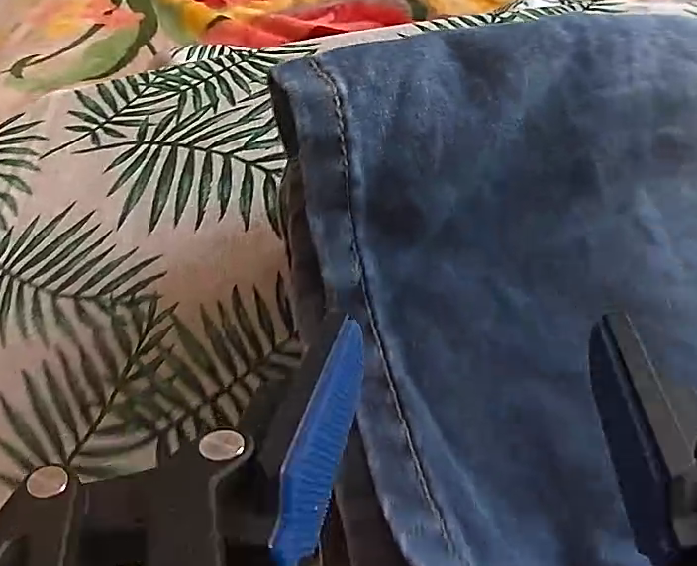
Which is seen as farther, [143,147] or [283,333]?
[143,147]

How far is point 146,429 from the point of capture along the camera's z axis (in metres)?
0.209

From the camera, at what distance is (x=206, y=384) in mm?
219

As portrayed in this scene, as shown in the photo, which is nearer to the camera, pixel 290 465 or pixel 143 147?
pixel 290 465

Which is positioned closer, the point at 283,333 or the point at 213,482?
the point at 213,482

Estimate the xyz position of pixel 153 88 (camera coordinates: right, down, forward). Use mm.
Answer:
(-117, -107, 332)

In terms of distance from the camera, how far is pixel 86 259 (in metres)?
0.258

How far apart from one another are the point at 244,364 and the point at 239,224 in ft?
0.225

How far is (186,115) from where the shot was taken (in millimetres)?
313

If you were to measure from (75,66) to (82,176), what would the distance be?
522 millimetres

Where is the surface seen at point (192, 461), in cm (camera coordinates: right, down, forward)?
(-2.2, 2.5, 8.2)

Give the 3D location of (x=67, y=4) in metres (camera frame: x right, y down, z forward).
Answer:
(-0.473, -0.414, 0.840)

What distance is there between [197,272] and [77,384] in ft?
0.226

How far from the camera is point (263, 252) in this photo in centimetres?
25.2

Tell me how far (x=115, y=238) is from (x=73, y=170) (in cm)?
6.2

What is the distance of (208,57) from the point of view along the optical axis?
347mm

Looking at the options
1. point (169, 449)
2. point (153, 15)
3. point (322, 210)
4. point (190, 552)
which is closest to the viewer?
point (190, 552)

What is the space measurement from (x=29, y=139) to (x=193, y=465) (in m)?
0.303

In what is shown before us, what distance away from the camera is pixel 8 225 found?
27.4 centimetres

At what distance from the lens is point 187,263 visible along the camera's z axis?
0.252 meters

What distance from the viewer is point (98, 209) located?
27.7cm

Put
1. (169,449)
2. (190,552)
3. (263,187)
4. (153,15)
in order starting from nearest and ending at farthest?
1. (190,552)
2. (169,449)
3. (263,187)
4. (153,15)

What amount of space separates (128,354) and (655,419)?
197 millimetres
